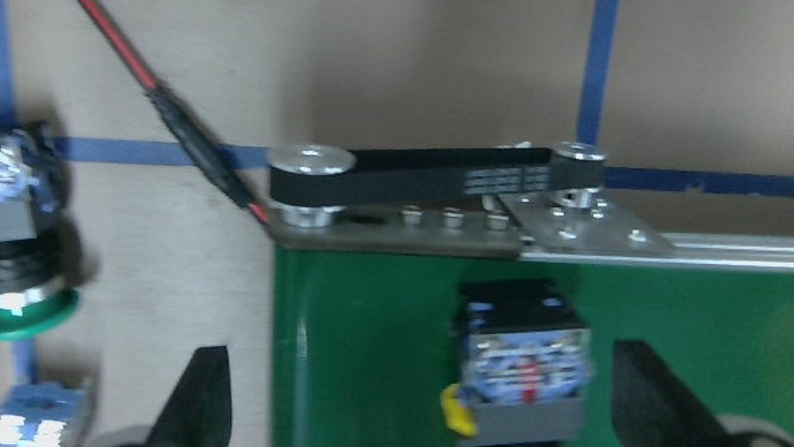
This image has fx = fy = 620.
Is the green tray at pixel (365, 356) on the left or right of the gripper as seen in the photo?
left
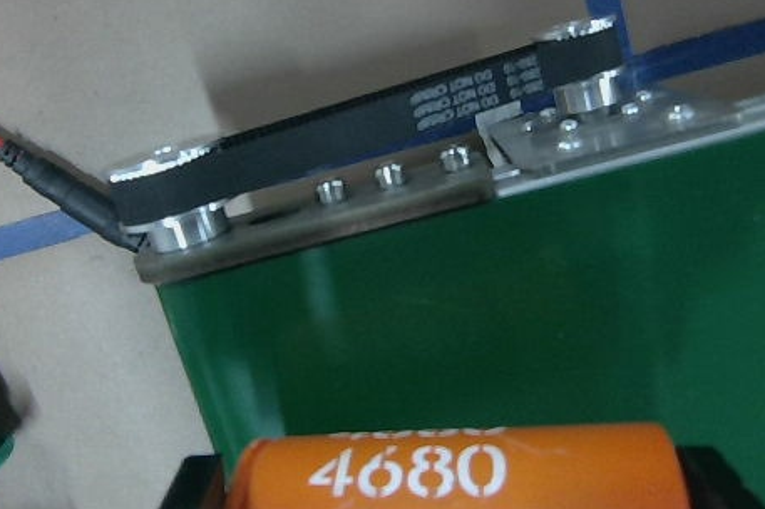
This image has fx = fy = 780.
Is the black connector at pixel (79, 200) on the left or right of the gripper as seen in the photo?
left
